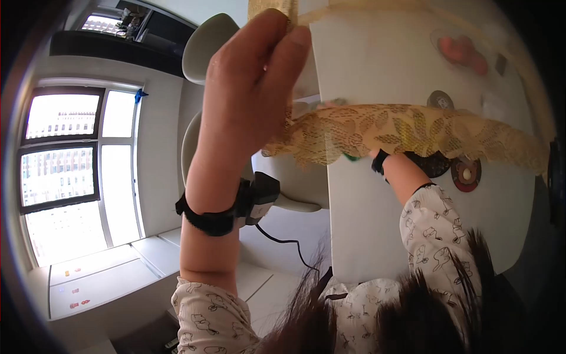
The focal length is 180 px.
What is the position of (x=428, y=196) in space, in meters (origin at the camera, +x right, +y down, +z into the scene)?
(0.215, 0.020, 0.211)

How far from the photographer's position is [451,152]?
9.4 cm

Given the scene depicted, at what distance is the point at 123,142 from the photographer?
1383 mm

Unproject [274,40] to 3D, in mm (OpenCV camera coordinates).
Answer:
(-7, -84, 82)

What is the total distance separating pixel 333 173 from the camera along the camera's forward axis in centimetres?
45.5

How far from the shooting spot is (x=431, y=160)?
13.65 inches

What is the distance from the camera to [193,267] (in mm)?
198

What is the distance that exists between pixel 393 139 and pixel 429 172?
14.57 inches

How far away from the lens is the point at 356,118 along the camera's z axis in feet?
0.361

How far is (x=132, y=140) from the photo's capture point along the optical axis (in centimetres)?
132.5

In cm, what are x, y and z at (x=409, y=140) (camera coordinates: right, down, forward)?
(8.9, -3.0, 10.6)

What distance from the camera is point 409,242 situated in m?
0.205

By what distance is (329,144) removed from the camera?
0.398 feet

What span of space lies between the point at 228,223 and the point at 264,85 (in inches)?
5.37
